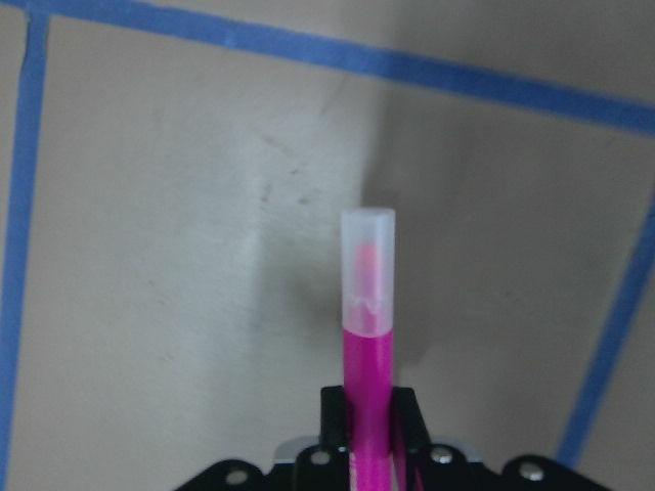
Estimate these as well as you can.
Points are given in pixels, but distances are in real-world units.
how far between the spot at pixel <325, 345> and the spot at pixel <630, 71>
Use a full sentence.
The spot at pixel <325, 345> and the spot at pixel <630, 71> are 0.144 metres apart.
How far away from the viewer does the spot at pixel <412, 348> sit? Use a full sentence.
The distance from the camera to the spot at pixel <412, 348> comes out to 0.182 metres.
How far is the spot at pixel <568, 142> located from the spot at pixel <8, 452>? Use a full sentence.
The vector from the spot at pixel <568, 142> to the spot at pixel <8, 452> has a length of 0.254 metres.
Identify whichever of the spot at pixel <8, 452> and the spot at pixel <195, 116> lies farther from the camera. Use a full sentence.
Comparing how far the spot at pixel <8, 452> and the spot at pixel <195, 116> are from the camera, the farther is the spot at pixel <8, 452>.
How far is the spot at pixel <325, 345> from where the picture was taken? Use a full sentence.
The spot at pixel <325, 345> appears at a camera distance of 0.183 metres.
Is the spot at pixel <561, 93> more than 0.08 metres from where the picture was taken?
Yes.
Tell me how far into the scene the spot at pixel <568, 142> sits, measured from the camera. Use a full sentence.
The spot at pixel <568, 142> lies at roughly 0.164 metres from the camera.
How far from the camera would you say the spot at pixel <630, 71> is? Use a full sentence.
The spot at pixel <630, 71> sits 0.159 metres from the camera.
